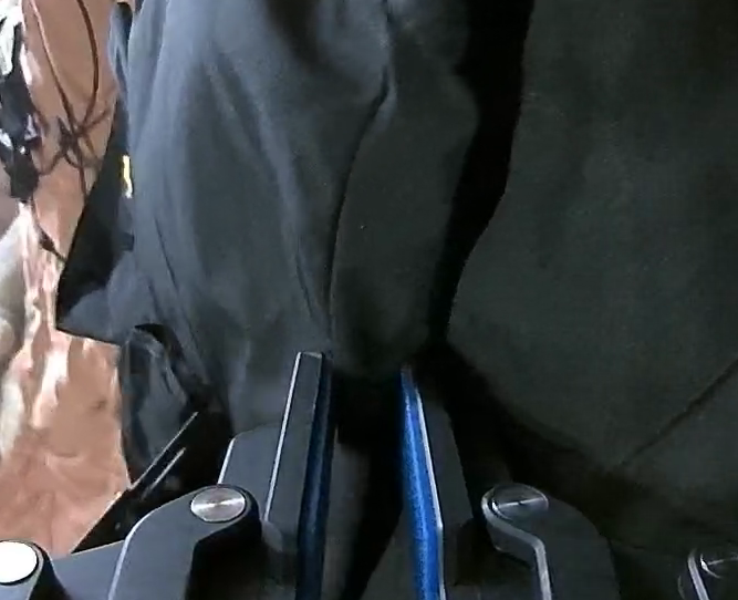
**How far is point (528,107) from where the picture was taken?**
9.2 centimetres.

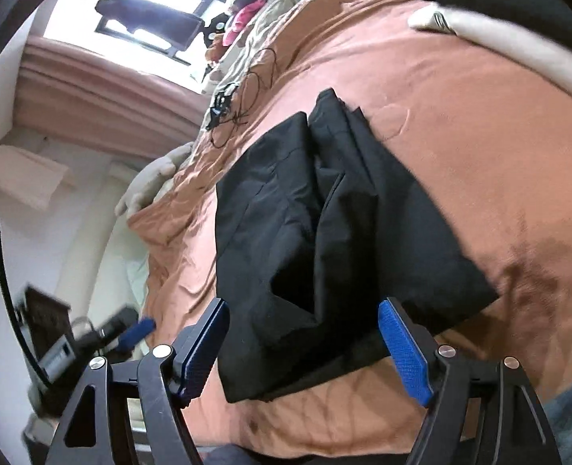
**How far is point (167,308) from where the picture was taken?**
88.8 centimetres.

